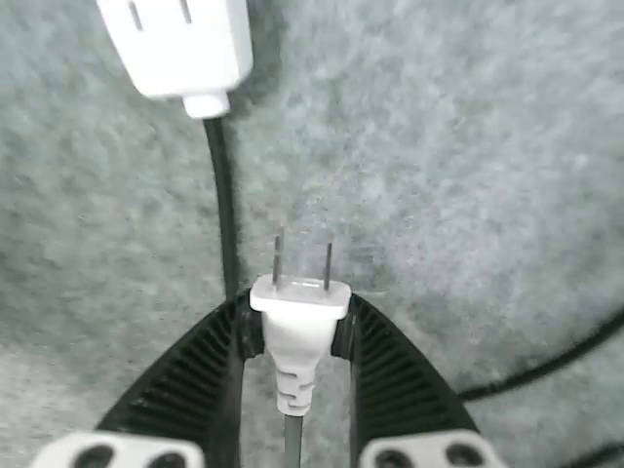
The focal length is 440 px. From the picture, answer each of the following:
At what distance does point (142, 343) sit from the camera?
17.4 centimetres

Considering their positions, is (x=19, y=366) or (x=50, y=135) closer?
(x=50, y=135)

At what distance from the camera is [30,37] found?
124mm

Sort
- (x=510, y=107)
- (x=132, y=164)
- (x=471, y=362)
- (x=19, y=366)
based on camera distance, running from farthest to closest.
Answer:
1. (x=19, y=366)
2. (x=471, y=362)
3. (x=132, y=164)
4. (x=510, y=107)

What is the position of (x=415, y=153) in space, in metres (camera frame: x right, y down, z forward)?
(0.027, -0.023, 0.127)

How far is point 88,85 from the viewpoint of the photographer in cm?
12.9

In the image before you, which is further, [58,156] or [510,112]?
[58,156]

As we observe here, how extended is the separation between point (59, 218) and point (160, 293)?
4.2 centimetres

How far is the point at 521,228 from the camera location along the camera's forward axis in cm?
13.4

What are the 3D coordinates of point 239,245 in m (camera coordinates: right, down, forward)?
(-0.028, 0.004, 0.149)

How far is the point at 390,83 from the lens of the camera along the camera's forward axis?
119 millimetres

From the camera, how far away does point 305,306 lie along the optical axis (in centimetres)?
11.6

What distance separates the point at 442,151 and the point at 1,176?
0.469 feet

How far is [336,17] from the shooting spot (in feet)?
0.370

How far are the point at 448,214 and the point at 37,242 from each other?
5.59 inches

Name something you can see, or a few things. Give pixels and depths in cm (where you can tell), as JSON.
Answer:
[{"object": "black cable", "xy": [223, 194]}, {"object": "white two-prong plug", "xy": [298, 302], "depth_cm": 11.6}]

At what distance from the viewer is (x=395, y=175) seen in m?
0.131

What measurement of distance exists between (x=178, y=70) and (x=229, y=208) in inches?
1.85
